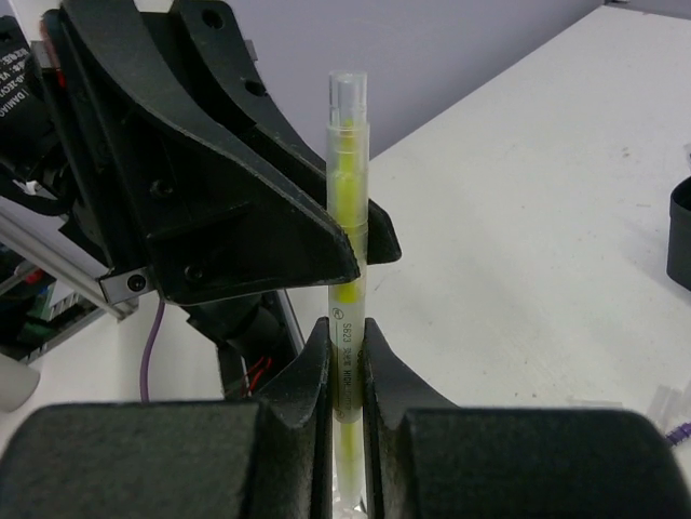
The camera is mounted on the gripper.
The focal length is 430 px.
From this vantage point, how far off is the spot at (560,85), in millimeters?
637 millimeters
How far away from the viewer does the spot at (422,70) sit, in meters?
0.719 meters
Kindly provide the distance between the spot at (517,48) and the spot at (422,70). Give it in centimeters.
19.1 centimeters
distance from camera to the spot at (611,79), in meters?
0.596 meters
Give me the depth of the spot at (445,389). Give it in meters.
0.427 meters
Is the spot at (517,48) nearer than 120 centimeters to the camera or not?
yes
